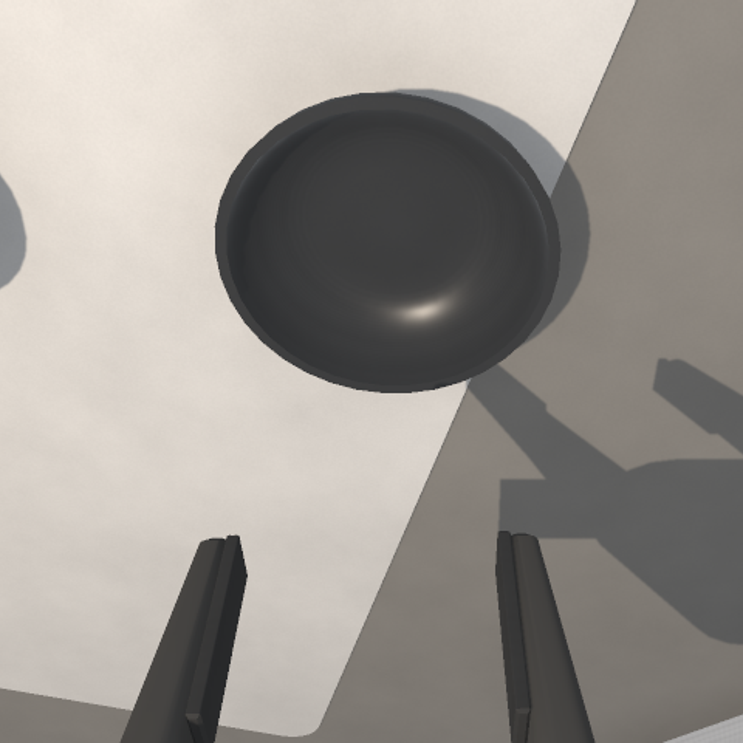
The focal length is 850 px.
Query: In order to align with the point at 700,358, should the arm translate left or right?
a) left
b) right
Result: b
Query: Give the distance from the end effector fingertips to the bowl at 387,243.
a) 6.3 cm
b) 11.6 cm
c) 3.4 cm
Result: b
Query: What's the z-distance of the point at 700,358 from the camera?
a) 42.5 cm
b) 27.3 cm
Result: b
